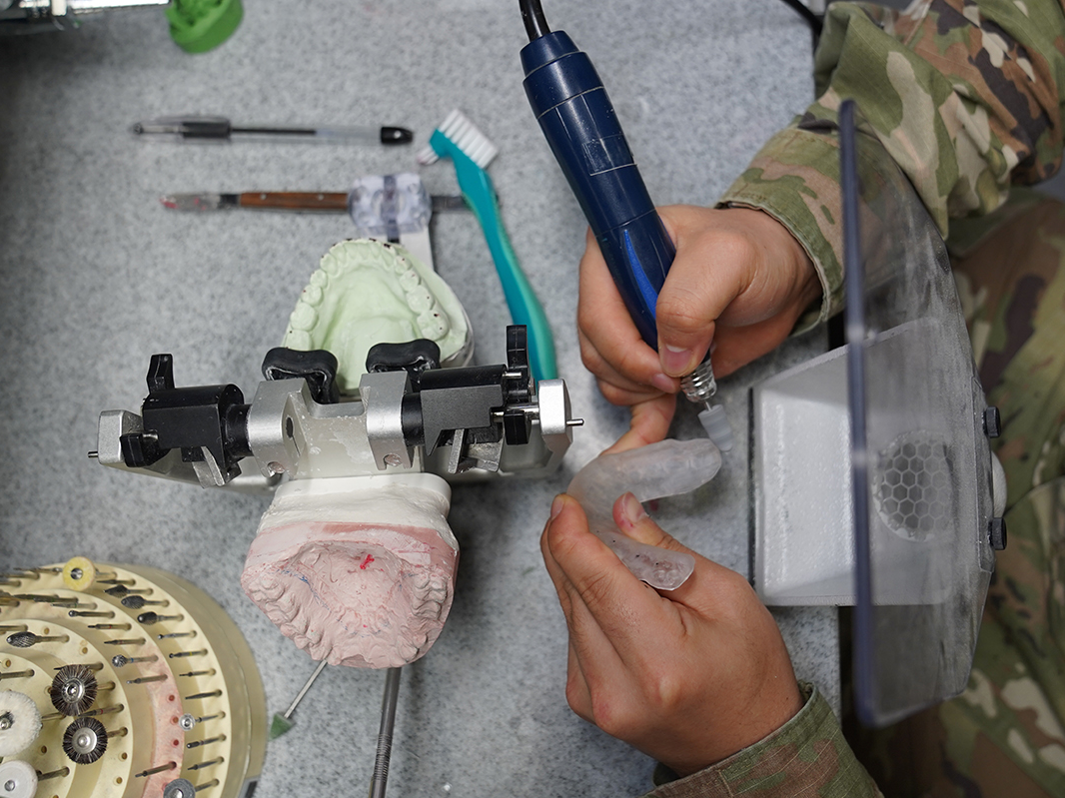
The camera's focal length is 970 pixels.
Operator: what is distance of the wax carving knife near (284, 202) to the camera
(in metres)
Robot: Around 0.502 metres
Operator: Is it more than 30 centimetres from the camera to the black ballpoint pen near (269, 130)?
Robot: Yes
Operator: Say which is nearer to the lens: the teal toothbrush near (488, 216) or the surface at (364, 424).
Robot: The surface at (364, 424)
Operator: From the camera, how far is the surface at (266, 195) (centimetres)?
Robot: Around 50.2 centimetres
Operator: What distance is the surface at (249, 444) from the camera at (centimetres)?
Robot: Around 36.9 centimetres
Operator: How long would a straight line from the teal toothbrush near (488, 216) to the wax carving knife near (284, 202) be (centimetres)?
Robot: Around 10.7 centimetres
